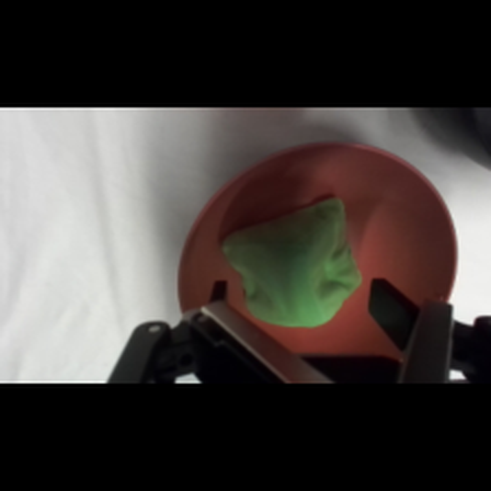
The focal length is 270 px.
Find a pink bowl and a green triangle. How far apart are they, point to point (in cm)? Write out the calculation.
Pink bowl: pixel (410, 209), depth ≈ 17.0 cm
Green triangle: pixel (294, 275), depth ≈ 18.0 cm
Offset in the image plane ≈ 8.5 cm
Depth offset = 18.0 - 17.0 = 1.0 cm
Total distance = √(offset in the image plane² + depth offset²) = √(8.5² + 1.0²) = 8.6 cm
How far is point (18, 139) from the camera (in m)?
0.180
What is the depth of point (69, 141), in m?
0.182
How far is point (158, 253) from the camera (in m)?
0.214
